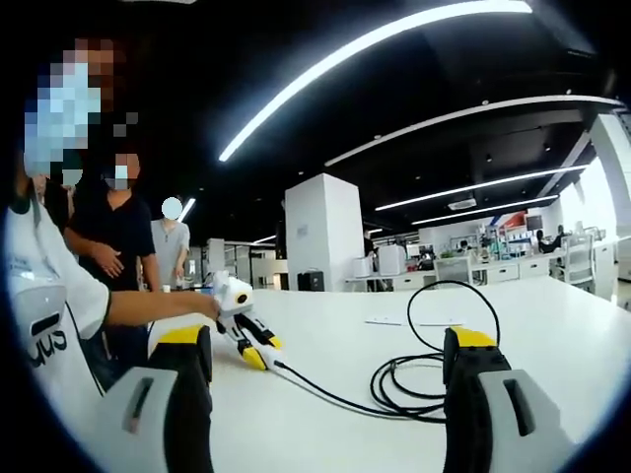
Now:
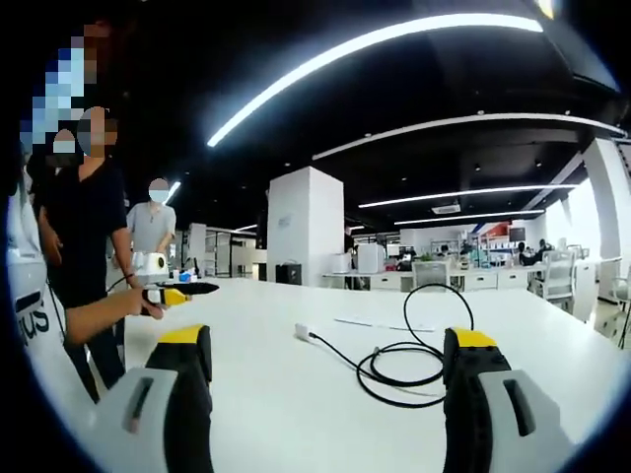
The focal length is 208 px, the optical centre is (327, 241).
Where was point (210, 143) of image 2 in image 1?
[222, 157]
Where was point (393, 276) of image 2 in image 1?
[416, 276]
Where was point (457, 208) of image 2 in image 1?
[473, 202]
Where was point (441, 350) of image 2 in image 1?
hidden
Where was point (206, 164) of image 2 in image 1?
[220, 178]
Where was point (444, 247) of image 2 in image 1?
[463, 243]
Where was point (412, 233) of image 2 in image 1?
[431, 231]
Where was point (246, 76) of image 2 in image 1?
[250, 89]
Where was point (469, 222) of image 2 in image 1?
[486, 215]
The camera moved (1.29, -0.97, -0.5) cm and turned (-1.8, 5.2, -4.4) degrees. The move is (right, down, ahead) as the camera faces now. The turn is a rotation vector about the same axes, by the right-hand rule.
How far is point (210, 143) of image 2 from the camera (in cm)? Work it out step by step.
Match in image 1: (222, 157)
Lens distortion: too large to triangulate
Estimated depth ≈ 245.6 cm
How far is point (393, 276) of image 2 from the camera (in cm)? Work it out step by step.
Match in image 1: (416, 276)
Lens distortion: too large to triangulate
Estimated depth ≈ 248.0 cm
